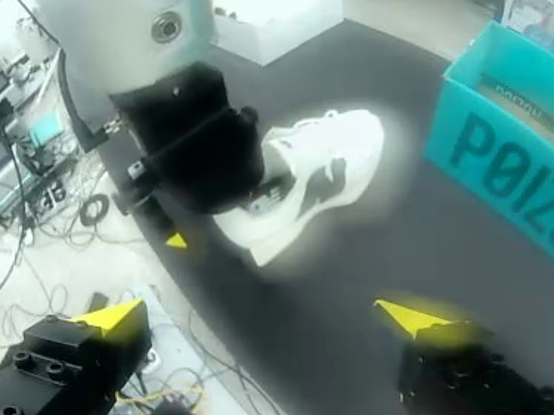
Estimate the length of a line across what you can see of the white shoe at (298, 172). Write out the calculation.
Actual span ≈ 12.3 cm
Opposite edges: (270, 132), (325, 211)
Span in the image = sqrt((325 - 270)^2 + (211 - 132)^2) = 96 px
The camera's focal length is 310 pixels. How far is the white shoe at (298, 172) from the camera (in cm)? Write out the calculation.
Depth = focal length * actual span / span in the image = 310 * 12.3 / 96 = 39.7 cm
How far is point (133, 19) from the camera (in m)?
0.120
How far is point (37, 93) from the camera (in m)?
2.535
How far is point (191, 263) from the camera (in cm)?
42.0
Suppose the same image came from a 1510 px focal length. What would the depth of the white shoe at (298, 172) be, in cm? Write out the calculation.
Depth = focal length * actual span / span in the image = 1510 * 12.3 / 96 = 193.5 cm
